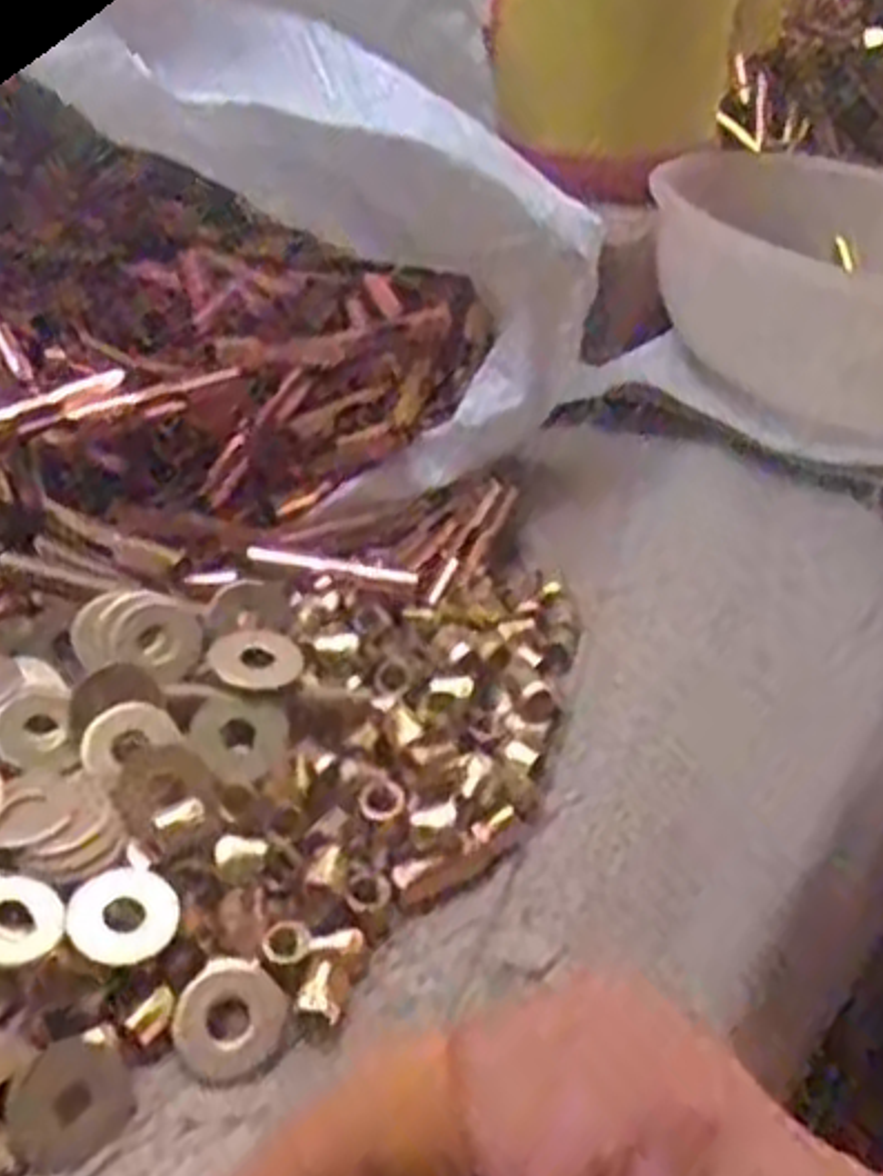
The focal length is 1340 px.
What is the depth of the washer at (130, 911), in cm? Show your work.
Opposite edges: (65, 918), (181, 918)
Physical span ≈ 2.3 cm
Apparent span = 181 - 65 = 116 px
Distance = focal length * physical span / apparent span = 1340 * 2.3 / 116 = 26.6 cm
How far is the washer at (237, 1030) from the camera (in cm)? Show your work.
Opposite edges: (229, 957), (229, 1086)
Physical span ≈ 2.5 cm
Apparent span = 1086 - 957 = 129 px
Distance = focal length * physical span / apparent span = 1340 * 2.5 / 129 = 26.0 cm
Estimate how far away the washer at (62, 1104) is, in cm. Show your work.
Opposite edges: (70, 1036), (70, 1170)
Physical span ≈ 2.4 cm
Apparent span = 1170 - 1036 = 134 px
Distance = focal length * physical span / apparent span = 1340 * 2.4 / 134 = 24.0 cm
